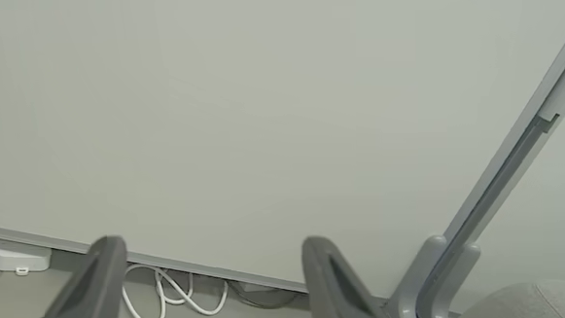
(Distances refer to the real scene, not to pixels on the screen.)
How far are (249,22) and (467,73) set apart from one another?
13.37 inches

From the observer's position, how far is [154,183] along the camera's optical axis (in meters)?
0.733

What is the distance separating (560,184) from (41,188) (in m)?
0.882

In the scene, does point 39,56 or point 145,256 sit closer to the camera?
point 39,56

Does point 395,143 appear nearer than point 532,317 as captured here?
No

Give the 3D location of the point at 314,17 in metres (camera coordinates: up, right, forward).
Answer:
(0.189, 0.042, 0.679)

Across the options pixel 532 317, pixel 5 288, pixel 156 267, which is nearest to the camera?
pixel 532 317

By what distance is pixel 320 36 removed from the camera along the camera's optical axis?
69.1 cm

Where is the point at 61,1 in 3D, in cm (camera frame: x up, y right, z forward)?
(20.0, -27.9, 60.0)

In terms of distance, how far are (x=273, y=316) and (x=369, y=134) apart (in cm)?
38.7

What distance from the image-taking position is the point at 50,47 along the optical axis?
0.619 meters

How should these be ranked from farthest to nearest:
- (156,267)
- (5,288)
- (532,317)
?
(156,267) → (5,288) → (532,317)

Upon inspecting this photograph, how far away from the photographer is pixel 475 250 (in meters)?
0.926

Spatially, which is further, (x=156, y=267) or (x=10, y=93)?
(x=156, y=267)

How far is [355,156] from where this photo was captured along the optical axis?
30.95 inches

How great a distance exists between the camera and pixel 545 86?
0.799m

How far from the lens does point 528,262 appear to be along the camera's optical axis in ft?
3.185

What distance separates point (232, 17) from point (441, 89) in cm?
33.6

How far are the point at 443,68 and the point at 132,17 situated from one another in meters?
0.451

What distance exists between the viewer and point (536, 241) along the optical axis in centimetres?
94.6

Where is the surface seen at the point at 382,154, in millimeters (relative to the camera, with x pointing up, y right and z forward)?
(6, 159, 795)

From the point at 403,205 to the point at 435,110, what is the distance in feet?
0.566

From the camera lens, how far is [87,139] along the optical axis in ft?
2.239
